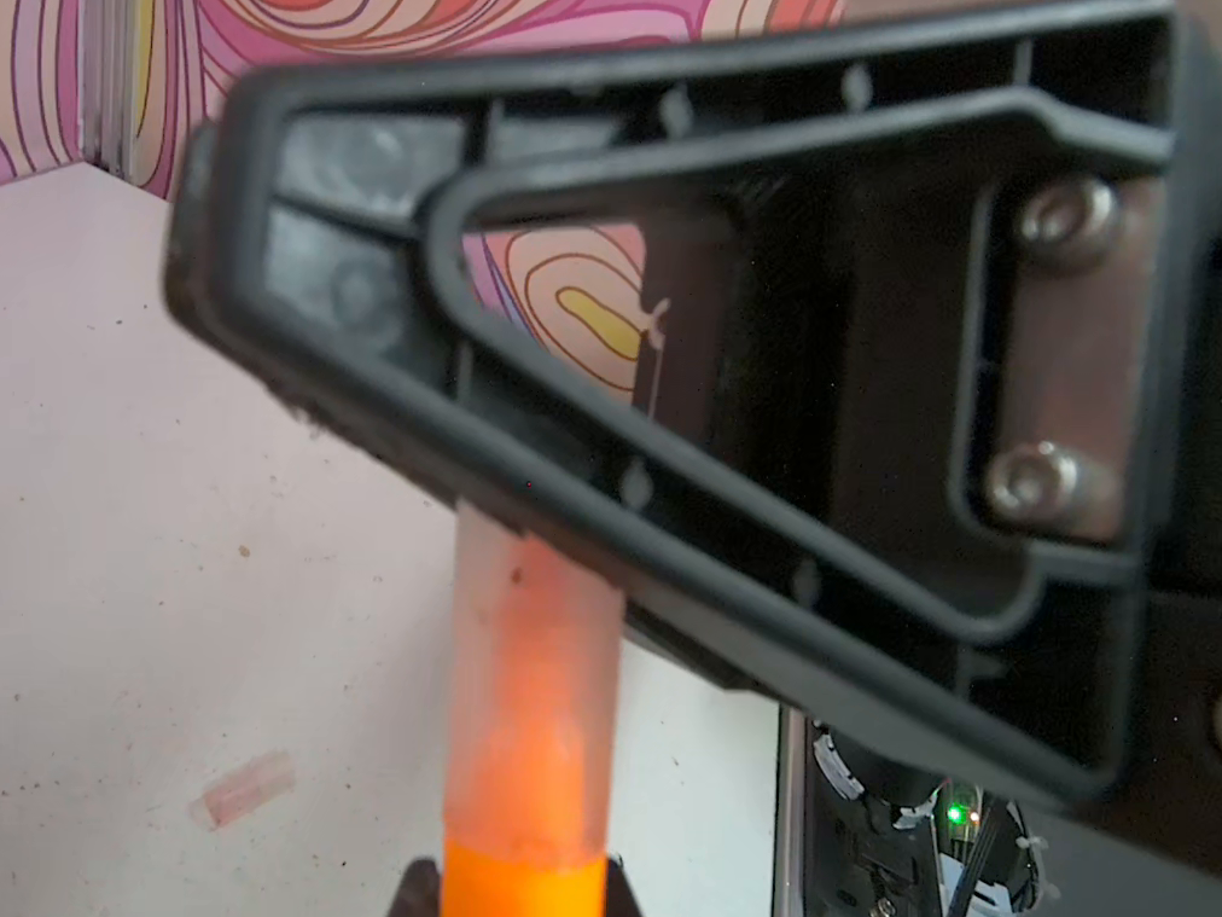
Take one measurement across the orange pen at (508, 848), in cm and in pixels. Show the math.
Actual size: about 1.4 cm
Edges: (446, 846), (604, 853)
Apparent size = sqrt((604 - 446)^2 + (853 - 846)^2) = 158 px
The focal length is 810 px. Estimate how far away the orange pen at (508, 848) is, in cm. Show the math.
Distance = focal length * actual size / apparent size = 810 * 1.4 / 158 = 7.2 cm
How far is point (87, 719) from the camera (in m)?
0.359
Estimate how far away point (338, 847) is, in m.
0.346
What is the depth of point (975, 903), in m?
0.416
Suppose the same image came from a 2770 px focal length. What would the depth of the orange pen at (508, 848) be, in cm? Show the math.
Distance = focal length * actual size / apparent size = 2770 * 1.4 / 158 = 24.5 cm
